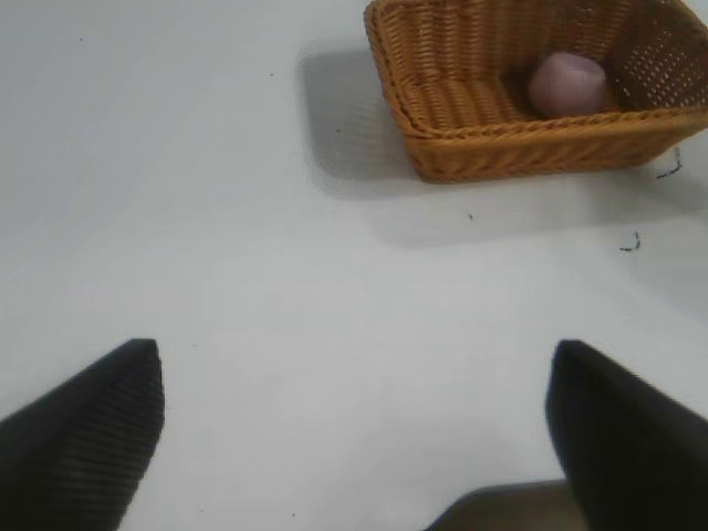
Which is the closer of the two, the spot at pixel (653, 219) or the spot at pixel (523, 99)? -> the spot at pixel (653, 219)
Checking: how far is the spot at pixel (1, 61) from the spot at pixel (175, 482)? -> about 0.417 m
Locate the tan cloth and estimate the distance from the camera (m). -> no tan cloth in this image
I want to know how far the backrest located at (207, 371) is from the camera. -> no backrest in view
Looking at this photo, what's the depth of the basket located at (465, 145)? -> about 0.372 m
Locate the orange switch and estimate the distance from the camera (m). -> no orange switch in this image
